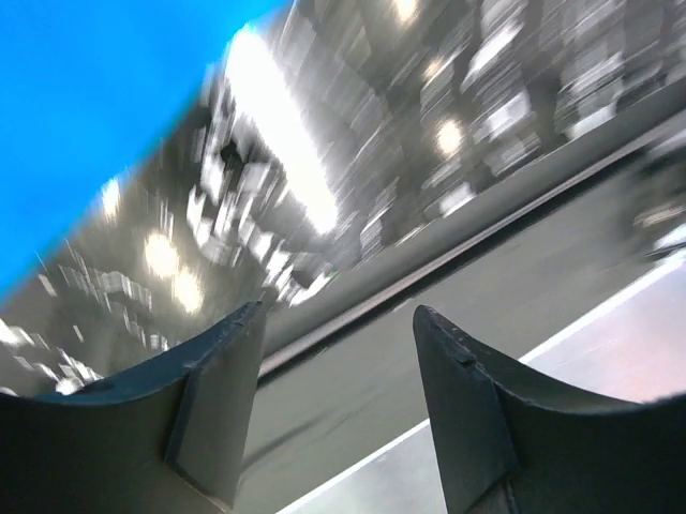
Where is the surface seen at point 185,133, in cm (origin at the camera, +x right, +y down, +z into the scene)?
(-7.4, -5.9, 19.4)

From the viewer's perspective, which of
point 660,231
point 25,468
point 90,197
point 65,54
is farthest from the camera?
point 660,231

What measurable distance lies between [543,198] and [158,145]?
0.26 m

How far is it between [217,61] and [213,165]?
47mm

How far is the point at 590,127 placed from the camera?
0.916ft

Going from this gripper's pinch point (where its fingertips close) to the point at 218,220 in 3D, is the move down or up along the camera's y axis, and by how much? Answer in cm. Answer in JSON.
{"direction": "up", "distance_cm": 4.0}

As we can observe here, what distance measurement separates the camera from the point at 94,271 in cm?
20.5

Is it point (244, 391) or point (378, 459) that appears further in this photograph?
point (378, 459)

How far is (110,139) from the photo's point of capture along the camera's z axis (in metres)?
0.18

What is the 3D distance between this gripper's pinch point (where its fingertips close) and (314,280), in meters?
0.10

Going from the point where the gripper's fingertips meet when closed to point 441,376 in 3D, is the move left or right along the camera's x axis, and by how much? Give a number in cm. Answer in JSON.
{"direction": "right", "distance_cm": 2.8}

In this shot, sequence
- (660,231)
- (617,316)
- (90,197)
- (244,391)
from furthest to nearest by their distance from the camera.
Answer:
(617,316), (660,231), (90,197), (244,391)

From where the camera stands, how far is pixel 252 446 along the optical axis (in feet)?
0.95

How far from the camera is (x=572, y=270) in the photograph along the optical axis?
0.33 m

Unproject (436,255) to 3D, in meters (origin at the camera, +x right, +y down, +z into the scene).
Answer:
(0.062, -0.004, 0.281)

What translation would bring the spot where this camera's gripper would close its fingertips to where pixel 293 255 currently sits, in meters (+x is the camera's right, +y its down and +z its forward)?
(-0.028, -0.022, 0.091)

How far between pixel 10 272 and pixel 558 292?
1.180ft

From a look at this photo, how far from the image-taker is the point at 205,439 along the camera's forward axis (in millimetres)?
89

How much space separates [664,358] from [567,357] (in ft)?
0.51

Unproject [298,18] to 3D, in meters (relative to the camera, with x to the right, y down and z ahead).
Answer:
(-0.021, -0.111, 0.190)

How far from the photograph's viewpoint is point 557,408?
6.1 centimetres

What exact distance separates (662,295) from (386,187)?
1.077 ft

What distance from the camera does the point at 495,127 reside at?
0.25 metres

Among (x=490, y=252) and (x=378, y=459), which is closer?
(x=490, y=252)

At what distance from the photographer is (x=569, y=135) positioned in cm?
27.6

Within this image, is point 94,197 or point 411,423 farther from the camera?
point 411,423

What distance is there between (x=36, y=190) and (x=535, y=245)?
30.3cm
